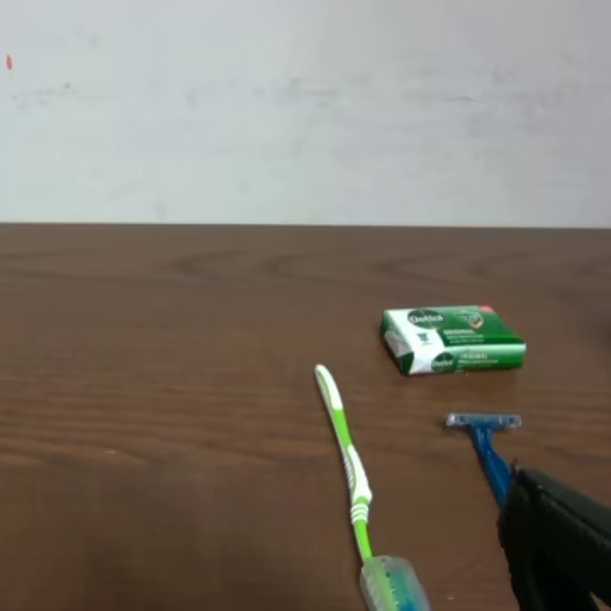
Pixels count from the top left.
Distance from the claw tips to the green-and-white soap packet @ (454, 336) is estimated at 332 mm.
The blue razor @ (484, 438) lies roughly 286 mm from the fingertips.
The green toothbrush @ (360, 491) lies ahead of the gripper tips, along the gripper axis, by 149 mm.
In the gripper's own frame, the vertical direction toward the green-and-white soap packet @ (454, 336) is down.
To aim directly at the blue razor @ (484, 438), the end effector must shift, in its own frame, down.
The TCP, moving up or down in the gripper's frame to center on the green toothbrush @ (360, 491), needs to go 145 mm down.
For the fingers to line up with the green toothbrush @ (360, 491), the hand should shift 71 mm right.
